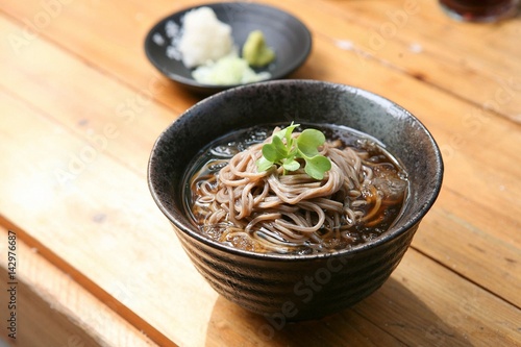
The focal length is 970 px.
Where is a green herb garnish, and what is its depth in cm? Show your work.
Pixel: (295, 151)
Opposite edges: (263, 149), (330, 162)
Size in pixels = √((330 - 263)² + (162 - 149)²) = 68 px
True size ≈ 3.7 cm
Depth = focal length · true size / size in pixels = 970 · 3.7 / 68 = 52.8 cm
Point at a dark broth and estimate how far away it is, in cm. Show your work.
Pixel: (331, 132)
Opposite edges: (185, 172), (406, 189)
Size in pixels = √((406 - 185)² + (189 - 172)²) = 222 px
True size ≈ 13.1 cm
Depth = focal length · true size / size in pixels = 970 · 13.1 / 222 = 57.2 cm
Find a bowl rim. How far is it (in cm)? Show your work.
Pixel: (278, 256)
Opposite edges: (149, 183), (441, 177)
Size in pixels = √((441 - 149)² + (183 - 177)²) = 292 px
True size ≈ 14.5 cm
Depth = focal length · true size / size in pixels = 970 · 14.5 / 292 = 48.2 cm
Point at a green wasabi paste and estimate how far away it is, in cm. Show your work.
Pixel: (257, 50)
Opposite edges: (251, 31), (263, 66)
Size in pixels = √((263 - 251)² + (66 - 31)²) = 37 px
True size ≈ 3.0 cm
Depth = focal length · true size / size in pixels = 970 · 3.0 / 37 = 78.6 cm
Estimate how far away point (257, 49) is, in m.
0.80
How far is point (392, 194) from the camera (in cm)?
54.6
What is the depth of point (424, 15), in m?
0.85
